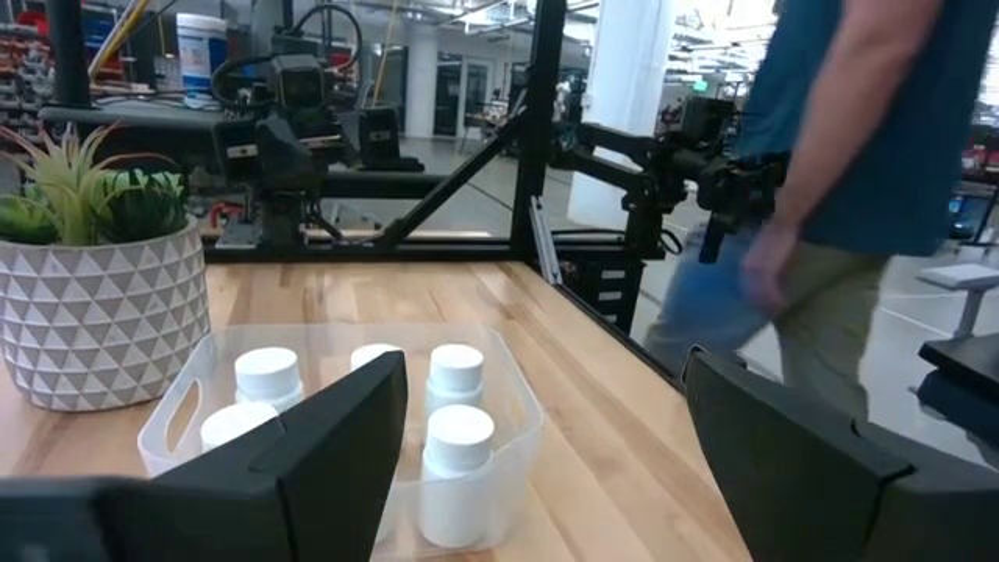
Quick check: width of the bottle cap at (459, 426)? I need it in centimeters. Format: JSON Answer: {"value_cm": 3.5}
